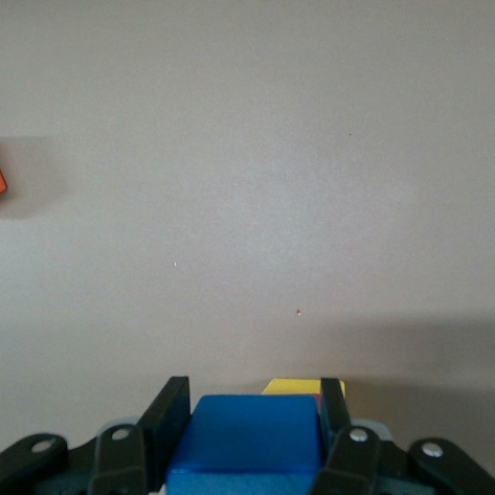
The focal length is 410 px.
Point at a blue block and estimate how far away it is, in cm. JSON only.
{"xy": [246, 449], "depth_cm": 12.9}
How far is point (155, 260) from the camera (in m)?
0.296
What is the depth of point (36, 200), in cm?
31.5
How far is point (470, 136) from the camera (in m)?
0.258
